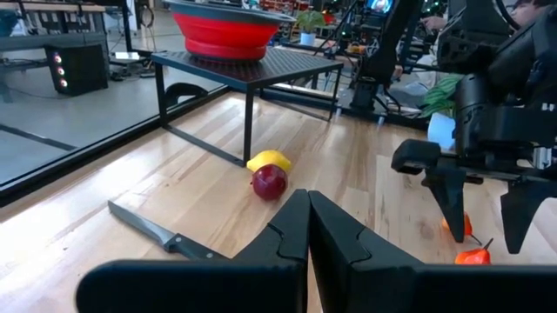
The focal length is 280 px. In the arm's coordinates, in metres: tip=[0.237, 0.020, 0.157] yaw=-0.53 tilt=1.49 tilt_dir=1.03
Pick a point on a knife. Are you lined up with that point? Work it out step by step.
Knife: at (177, 243)
Spot straight below the gripper: below the picture
Error right in the picture ≈ -0.097 m
Error up in the picture ≈ 0.131 m
Picture right, in the arm's axes = (cos(yaw), sin(yaw)) = (cos(-0.53), sin(-0.53)) = (0.863, -0.506)
Picture up, in the arm's axes = (-sin(yaw), cos(yaw)) = (0.506, 0.863)
Move = error right × picture right + error up × picture up = -0.097 × (0.863, -0.506) + 0.131 × (0.506, 0.863) = (-0.017, 0.162) m
Target = tip + move = (0.237, 0.020) + (-0.017, 0.162) = (0.220, 0.182) m
Length of the move = √((-0.017)² + 0.162²) = 0.163 m
Lined up (within 0.02 m)? 0.163 ≥ 0.02, so no
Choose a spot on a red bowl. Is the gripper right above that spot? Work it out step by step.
Red bowl: at (227, 31)
Spot straight below the gripper: below the picture
Error right in the picture ≈ -0.100 m
Error up in the picture ≈ 0.369 m
Picture right, in the arm's axes = (cos(yaw), sin(yaw)) = (cos(-0.53), sin(-0.53)) = (0.863, -0.506)
Picture up, in the arm's axes = (-sin(yaw), cos(yaw)) = (0.506, 0.863)
Move = error right × picture right + error up × picture up = -0.100 × (0.863, -0.506) + 0.369 × (0.506, 0.863) = (0.100, 0.369) m
Target = tip + move = (0.237, 0.020) + (0.100, 0.369) = (0.337, 0.389) m
Length of the move = √(0.100² + 0.369²) = 0.382 m
Lined up (within 0.02 m)? 0.382 ≥ 0.02, so no
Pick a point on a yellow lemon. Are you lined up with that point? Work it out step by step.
Yellow lemon: at (270, 156)
Spot straight below the gripper: below the picture
Error right in the picture ≈ -0.013 m
Error up in the picture ≈ 0.290 m
Picture right, in the arm's axes = (cos(yaw), sin(yaw)) = (cos(-0.53), sin(-0.53)) = (0.863, -0.506)
Picture up, in the arm's axes = (-sin(yaw), cos(yaw)) = (0.506, 0.863)
Move = error right × picture right + error up × picture up = -0.013 × (0.863, -0.506) + 0.290 × (0.506, 0.863) = (0.136, 0.257) m
Target = tip + move = (0.237, 0.020) + (0.136, 0.257) = (0.373, 0.277) m
Length of the move = √(0.136² + 0.257²) = 0.291 m
Lined up (within 0.02 m)? 0.291 ≥ 0.02, so no
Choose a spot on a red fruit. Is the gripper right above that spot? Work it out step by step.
Red fruit: at (270, 179)
Spot straight below the gripper: below the picture
Error right in the picture ≈ -0.009 m
Error up in the picture ≈ 0.231 m
Picture right, in the arm's axes = (cos(yaw), sin(yaw)) = (cos(-0.53), sin(-0.53)) = (0.863, -0.506)
Picture up, in the arm's axes = (-sin(yaw), cos(yaw)) = (0.506, 0.863)
Move = error right × picture right + error up × picture up = -0.009 × (0.863, -0.506) + 0.231 × (0.506, 0.863) = (0.109, 0.204) m
Target = tip + move = (0.237, 0.020) + (0.109, 0.204) = (0.346, 0.224) m
Length of the move = √(0.109² + 0.204²) = 0.231 m
Lined up (within 0.02 m)? 0.231 ≥ 0.02, so no
